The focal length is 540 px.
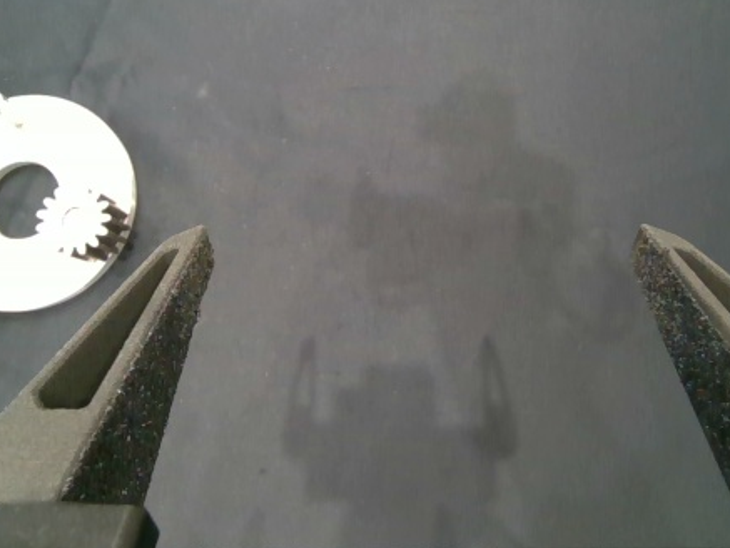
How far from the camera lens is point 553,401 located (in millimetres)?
317

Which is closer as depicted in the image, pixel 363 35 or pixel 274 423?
pixel 274 423

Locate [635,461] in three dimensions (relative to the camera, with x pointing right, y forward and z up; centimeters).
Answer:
(15.7, 31.1, -10.9)

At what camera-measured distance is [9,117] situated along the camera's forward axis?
338 mm

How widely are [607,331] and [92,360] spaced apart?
30.2 cm

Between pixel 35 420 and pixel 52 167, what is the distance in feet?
1.04

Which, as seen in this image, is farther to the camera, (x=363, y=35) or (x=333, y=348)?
(x=363, y=35)

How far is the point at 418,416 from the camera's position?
1.045 ft

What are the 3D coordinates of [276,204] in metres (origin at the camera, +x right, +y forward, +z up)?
(-0.055, 0.340, 0.043)

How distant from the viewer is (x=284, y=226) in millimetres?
338

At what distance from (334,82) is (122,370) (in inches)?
11.89

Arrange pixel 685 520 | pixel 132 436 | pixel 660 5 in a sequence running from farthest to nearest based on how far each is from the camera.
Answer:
1. pixel 660 5
2. pixel 685 520
3. pixel 132 436

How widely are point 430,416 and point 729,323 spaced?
242 mm

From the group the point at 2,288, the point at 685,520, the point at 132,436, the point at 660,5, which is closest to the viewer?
the point at 132,436

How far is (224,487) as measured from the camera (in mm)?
316

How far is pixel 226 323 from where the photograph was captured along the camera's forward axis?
13.00 inches

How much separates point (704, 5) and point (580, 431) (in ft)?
0.95

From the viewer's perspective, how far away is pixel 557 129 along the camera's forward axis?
1.121ft

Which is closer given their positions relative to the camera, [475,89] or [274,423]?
[274,423]

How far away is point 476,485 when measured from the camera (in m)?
0.31

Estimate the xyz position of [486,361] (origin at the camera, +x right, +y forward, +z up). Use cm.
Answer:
(7.3, 32.2, -5.2)

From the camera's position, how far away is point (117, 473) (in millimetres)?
80

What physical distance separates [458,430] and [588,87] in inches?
9.11
